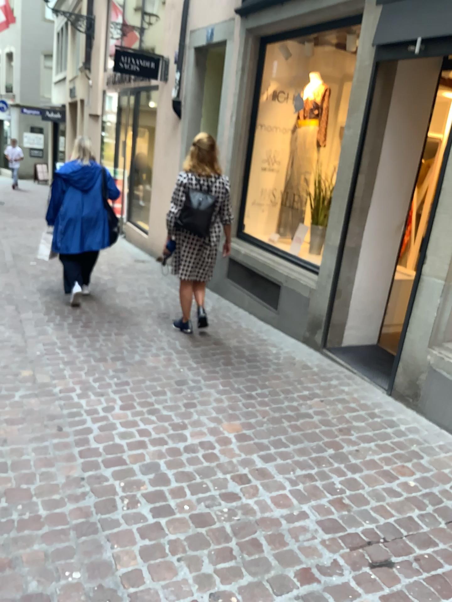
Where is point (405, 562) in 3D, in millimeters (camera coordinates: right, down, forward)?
(682, 1016, 1925)

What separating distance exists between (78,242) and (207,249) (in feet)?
4.71

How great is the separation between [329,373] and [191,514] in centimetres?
181

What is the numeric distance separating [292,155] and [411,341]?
2507 mm

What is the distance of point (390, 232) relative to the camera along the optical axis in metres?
3.98

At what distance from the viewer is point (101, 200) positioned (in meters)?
4.80

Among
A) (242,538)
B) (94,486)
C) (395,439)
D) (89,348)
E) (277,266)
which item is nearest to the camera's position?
(242,538)

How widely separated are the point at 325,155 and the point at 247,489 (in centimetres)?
322

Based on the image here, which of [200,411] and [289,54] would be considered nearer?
[200,411]

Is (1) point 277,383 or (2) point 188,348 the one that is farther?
(2) point 188,348

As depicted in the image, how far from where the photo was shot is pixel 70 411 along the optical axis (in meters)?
2.85

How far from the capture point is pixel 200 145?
13.0 feet

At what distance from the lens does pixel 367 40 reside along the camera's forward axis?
326 centimetres

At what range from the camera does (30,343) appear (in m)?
3.80

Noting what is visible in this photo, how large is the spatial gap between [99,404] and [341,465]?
4.59 feet

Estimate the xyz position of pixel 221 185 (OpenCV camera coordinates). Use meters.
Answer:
(-0.03, -0.85, 3.98)

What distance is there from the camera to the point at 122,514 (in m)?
2.05

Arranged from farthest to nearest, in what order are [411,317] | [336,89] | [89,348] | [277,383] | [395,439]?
[336,89]
[89,348]
[277,383]
[411,317]
[395,439]

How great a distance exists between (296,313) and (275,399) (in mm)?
1292

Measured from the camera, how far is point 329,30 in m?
4.07

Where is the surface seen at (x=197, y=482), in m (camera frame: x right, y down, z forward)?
(-0.12, 0.85, 2.30)

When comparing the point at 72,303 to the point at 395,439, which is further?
the point at 72,303

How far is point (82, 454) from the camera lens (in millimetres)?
2447
